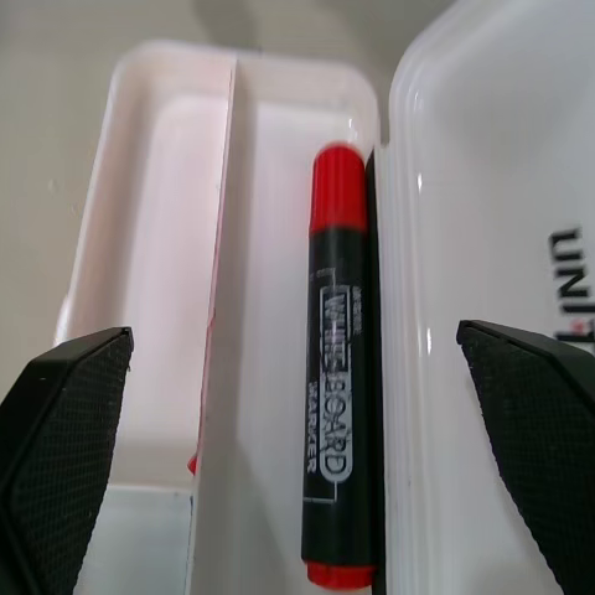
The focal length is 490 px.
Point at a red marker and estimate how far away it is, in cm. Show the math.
Position in the image: (341, 408)
Edge pixels: (306, 366), (367, 366)
Apparent size = 367 - 306 = 61 px
Actual size ≈ 1.6 cm
Depth = focal length · actual size / apparent size = 490 · 1.6 / 61 = 12.9 cm
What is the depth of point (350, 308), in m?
0.13
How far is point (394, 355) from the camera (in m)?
0.14
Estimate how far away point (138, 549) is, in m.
0.13
